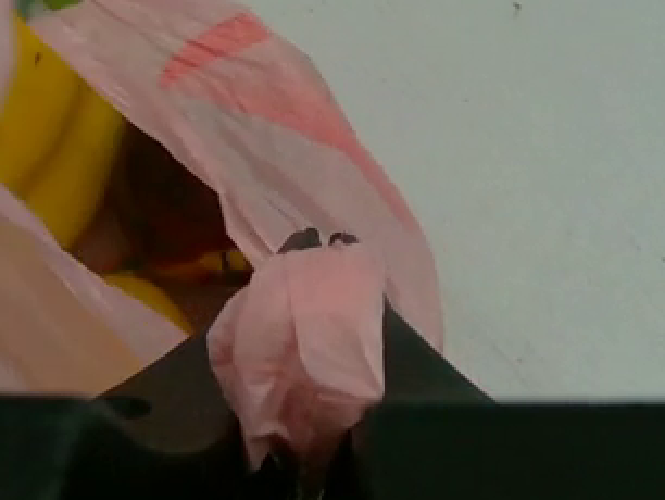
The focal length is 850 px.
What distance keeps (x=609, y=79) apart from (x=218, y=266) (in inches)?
9.49

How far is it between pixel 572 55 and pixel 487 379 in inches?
7.19

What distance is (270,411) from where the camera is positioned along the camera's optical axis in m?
0.082

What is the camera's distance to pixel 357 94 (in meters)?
0.409

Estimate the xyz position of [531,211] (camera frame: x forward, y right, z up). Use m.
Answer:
(0.413, 0.097, 0.019)

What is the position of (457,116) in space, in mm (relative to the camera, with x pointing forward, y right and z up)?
(419, 62, 67)

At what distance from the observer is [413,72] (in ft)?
1.378

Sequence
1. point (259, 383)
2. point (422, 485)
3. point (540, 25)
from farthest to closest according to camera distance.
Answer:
point (540, 25) > point (259, 383) > point (422, 485)

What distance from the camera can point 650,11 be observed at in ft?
1.535

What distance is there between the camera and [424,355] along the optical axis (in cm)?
9.4

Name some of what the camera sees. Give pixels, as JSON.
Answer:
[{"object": "yellow fake fruit", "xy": [55, 138]}]

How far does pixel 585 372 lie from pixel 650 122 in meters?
0.144

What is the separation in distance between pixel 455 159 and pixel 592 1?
13.7cm

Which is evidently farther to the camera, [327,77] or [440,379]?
[327,77]

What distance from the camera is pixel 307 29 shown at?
0.414 metres

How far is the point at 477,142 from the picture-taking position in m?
0.417

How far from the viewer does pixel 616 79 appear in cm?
44.8

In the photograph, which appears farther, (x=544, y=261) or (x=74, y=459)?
(x=544, y=261)
